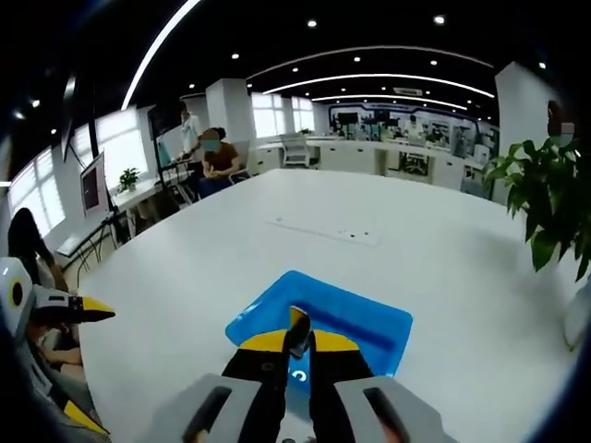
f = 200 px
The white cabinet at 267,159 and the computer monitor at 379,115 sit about three hundred twenty-six centimetres from each other.
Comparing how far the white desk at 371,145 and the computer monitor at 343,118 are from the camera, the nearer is the white desk.
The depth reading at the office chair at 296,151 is two hundred seventy-four centimetres.
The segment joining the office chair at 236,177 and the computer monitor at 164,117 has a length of one hundred nine centimetres.
